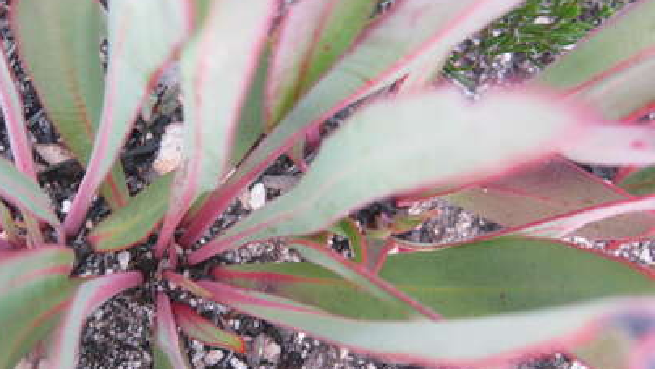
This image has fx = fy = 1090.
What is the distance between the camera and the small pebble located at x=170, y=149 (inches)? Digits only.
16

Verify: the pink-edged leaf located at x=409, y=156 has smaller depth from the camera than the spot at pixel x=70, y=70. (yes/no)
yes

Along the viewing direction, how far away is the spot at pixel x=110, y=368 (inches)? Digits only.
15

